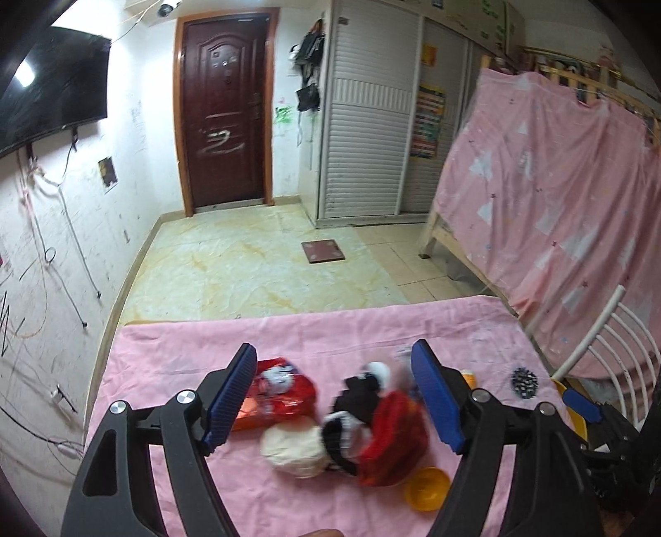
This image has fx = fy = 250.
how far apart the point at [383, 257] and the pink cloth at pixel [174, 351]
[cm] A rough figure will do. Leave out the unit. 170
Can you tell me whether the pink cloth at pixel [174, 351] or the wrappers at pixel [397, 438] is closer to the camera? wrappers
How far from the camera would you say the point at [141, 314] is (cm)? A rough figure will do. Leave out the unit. 121
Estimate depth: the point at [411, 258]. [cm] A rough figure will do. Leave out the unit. 185
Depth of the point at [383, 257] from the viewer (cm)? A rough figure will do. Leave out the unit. 183
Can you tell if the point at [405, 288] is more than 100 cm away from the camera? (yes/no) Yes.
